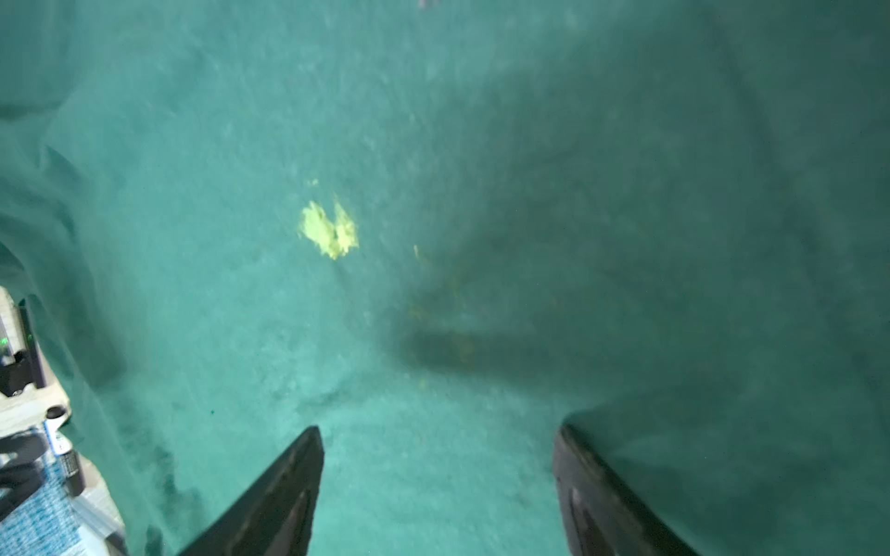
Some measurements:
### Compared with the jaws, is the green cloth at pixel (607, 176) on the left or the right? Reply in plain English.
To reach the green cloth at pixel (607, 176), the hand has to go right.

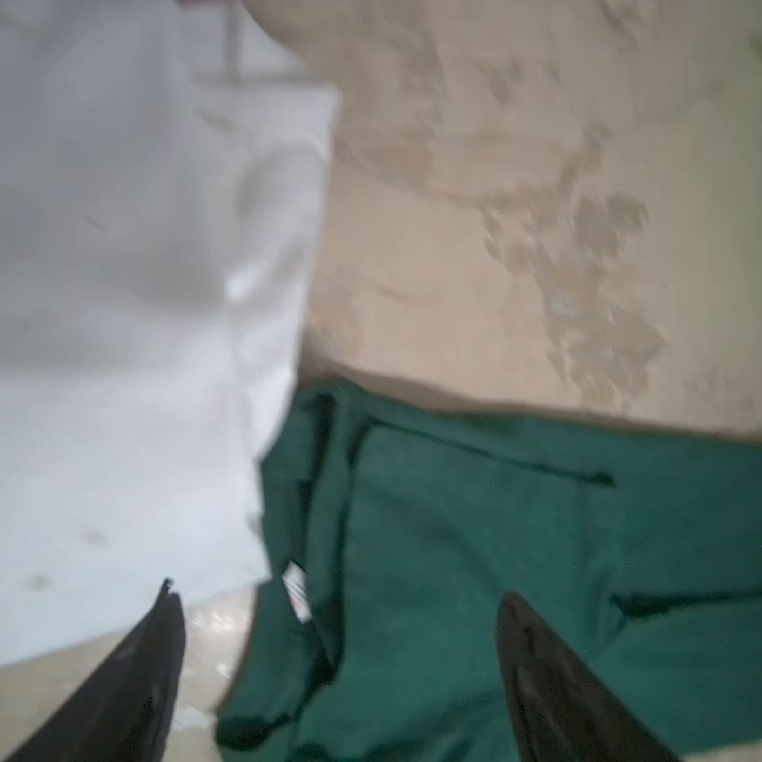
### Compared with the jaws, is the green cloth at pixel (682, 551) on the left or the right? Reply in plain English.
To reach the green cloth at pixel (682, 551), the hand has to go right.

